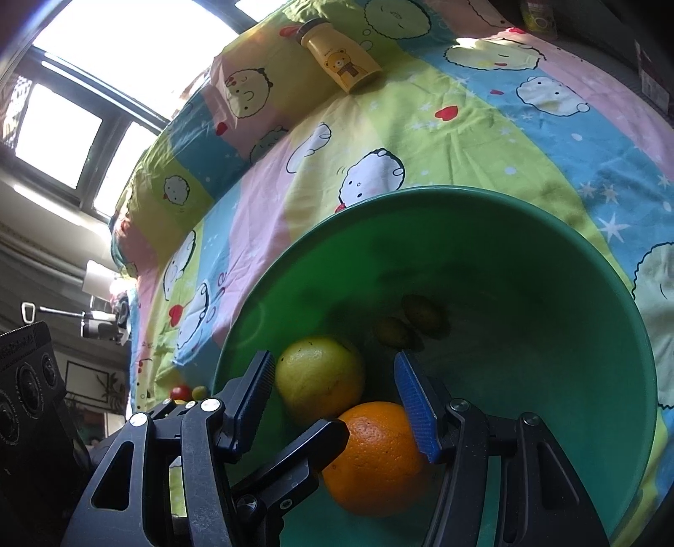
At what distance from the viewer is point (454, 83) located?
0.208m

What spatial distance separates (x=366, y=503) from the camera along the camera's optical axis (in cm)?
8.7

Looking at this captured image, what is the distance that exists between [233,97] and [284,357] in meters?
0.448

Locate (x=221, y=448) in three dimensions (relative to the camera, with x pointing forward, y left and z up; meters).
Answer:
(0.062, 0.034, -0.048)

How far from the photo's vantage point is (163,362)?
0.342 metres

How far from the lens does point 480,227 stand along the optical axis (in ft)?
0.304

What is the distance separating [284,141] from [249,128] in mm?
103

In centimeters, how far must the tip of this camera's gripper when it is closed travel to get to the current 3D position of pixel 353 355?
1.3

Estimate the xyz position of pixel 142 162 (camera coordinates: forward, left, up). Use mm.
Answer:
(459, 479, 312)

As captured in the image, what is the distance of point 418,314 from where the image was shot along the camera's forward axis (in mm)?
148

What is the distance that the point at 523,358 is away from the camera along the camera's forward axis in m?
0.105

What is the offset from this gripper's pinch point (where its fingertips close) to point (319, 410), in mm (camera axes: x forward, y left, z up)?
(0, 9, -30)

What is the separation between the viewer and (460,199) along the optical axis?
0.286 feet

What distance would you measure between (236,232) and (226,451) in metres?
0.309

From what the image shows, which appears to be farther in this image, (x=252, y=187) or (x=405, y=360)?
(x=252, y=187)

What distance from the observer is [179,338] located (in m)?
0.326

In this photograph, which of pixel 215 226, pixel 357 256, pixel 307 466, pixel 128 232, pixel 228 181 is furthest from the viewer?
pixel 128 232

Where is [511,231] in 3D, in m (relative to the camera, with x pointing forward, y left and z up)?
(0.080, -0.066, 0.021)

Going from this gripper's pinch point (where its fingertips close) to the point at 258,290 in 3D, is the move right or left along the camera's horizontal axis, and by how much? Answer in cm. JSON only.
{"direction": "left", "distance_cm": 4.5}

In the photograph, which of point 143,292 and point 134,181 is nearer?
point 134,181

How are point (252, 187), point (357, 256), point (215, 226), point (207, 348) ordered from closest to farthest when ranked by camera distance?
point (357, 256)
point (207, 348)
point (252, 187)
point (215, 226)

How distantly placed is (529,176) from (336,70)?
29.8cm

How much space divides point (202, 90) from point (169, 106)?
81.0 centimetres

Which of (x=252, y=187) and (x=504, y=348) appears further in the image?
(x=252, y=187)

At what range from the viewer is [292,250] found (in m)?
0.138

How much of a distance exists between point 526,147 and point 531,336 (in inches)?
6.05

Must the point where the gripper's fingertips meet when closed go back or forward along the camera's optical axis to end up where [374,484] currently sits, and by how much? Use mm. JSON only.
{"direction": "back", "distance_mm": 42}
